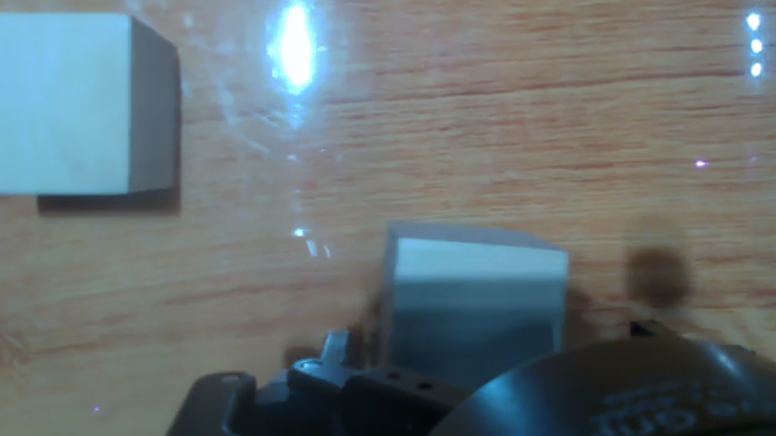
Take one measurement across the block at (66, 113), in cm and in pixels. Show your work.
True size ≈ 6.0 cm
Edge pixels: (66, 13), (66, 194)
Size in the image = 194 − 13 = 181 px
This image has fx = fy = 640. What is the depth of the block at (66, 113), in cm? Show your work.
Distance from the camera = focal length × true size ÷ size in the image = 640 × 6.0 ÷ 181 = 21.2 cm
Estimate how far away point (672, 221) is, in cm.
29.0
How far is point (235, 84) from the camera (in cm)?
27.6
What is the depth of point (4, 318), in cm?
27.4
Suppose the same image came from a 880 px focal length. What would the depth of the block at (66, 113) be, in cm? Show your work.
Distance from the camera = focal length × true size ÷ size in the image = 880 × 6.0 ÷ 181 = 29.2 cm
